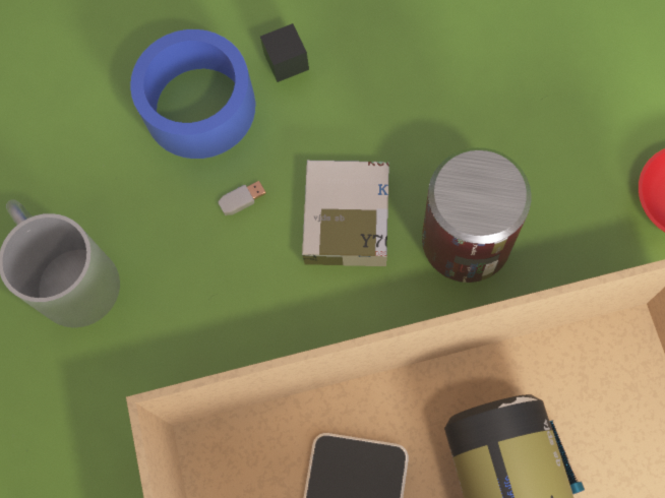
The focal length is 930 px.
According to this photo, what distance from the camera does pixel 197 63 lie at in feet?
2.697

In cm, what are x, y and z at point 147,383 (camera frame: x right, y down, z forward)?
(-14.7, 10.7, 74.6)

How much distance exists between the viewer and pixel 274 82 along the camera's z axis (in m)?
0.824

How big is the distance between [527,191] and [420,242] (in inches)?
5.15

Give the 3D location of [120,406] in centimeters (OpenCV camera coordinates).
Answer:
(-16.7, 12.4, 74.2)

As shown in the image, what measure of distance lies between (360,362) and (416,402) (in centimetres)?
7.7

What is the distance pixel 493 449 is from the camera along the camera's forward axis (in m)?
0.643

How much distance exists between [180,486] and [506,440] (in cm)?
24.6

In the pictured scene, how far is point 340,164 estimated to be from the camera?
2.510ft

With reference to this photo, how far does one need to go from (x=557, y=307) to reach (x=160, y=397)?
11.27 inches

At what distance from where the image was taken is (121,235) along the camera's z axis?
0.786 meters

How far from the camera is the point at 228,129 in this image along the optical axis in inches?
30.51

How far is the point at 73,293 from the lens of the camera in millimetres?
692

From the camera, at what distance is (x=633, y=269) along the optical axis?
633 mm

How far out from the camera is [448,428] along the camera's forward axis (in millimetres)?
672

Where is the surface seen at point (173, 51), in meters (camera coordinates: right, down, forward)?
(-0.135, -0.167, 0.794)
